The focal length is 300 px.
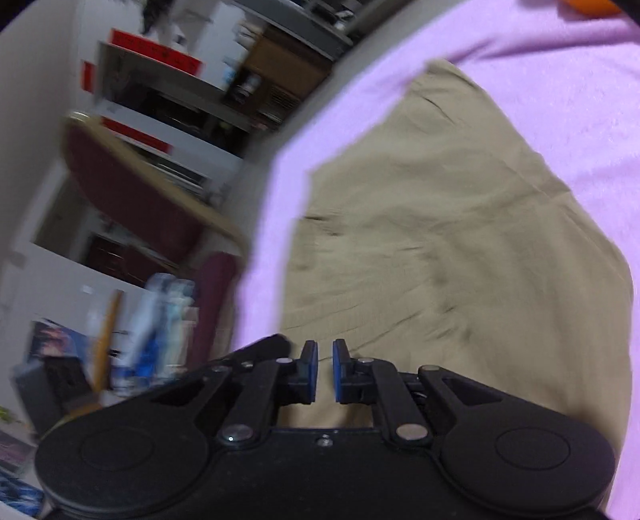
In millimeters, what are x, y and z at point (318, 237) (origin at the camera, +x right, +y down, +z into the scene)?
(-8, -38, 297)

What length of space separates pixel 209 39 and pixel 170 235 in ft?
7.434

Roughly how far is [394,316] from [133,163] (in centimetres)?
51.6

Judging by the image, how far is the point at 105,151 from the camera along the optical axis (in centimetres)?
39.2

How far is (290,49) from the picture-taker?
5.540ft

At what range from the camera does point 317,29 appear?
1.529 metres

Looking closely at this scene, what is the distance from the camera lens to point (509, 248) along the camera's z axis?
139mm

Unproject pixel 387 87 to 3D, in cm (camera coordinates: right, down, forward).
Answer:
(7.3, -22.6, 30.1)

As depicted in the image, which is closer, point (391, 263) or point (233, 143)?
point (391, 263)

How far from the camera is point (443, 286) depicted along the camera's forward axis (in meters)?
0.159

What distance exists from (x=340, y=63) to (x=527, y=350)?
223.6 centimetres

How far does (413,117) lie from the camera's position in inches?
9.48

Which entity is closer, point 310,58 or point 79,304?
point 310,58

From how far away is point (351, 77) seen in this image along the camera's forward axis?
1.445m

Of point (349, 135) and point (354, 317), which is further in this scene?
point (349, 135)

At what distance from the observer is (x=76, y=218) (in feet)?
10.942

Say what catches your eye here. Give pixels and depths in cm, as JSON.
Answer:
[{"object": "khaki garment", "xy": [440, 240], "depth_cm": 17.4}]

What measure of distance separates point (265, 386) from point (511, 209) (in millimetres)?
155
